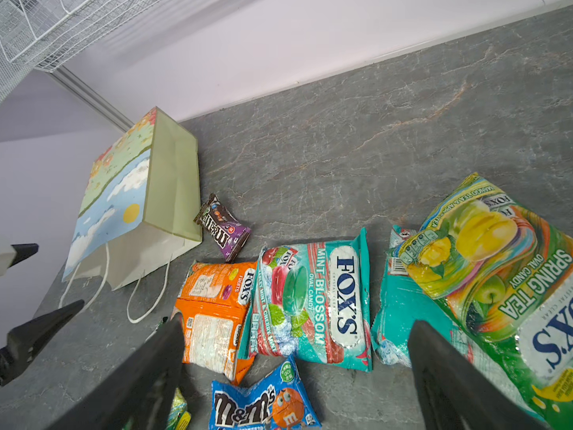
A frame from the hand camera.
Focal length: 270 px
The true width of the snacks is 136 mm.
